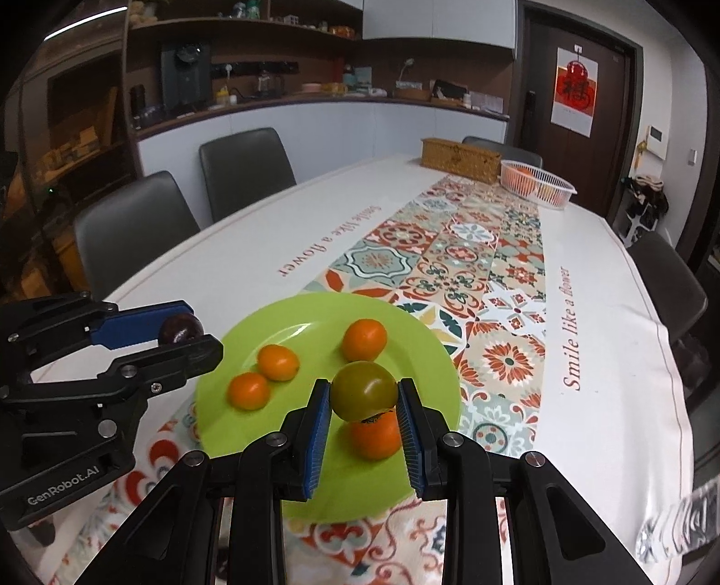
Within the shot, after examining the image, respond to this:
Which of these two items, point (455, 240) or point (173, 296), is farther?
point (455, 240)

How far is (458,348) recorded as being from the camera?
0.266 meters

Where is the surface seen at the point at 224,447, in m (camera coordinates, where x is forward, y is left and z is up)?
(0.166, 0.101, -0.112)

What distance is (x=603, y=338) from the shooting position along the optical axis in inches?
10.68

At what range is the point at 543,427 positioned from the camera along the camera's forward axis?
0.625 feet

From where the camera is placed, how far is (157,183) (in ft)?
2.065

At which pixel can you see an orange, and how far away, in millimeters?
[376,436], 163 millimeters

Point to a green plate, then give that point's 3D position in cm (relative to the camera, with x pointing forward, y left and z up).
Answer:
[419, 334], at (25.5, -5.5, -3.8)

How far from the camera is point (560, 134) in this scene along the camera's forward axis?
1435mm

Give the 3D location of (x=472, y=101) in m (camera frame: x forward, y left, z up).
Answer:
(1.489, -0.760, 1.329)

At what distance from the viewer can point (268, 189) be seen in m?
1.008

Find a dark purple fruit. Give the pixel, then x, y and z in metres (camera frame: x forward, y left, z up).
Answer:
(180, 328), at (0.115, 0.087, -0.016)

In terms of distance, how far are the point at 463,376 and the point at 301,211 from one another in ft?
1.408

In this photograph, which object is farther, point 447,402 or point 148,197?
point 148,197

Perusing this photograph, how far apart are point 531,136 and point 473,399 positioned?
2.214m

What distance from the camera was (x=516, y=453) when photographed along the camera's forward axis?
17.5 centimetres

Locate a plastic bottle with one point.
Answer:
(678, 525)

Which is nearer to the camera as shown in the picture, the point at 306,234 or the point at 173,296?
the point at 173,296

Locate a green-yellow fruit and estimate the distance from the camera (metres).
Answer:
[364, 397], 0.106 metres

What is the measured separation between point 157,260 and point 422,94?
190.2 cm

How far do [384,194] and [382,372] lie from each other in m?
0.565

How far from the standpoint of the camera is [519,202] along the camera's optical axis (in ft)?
2.150
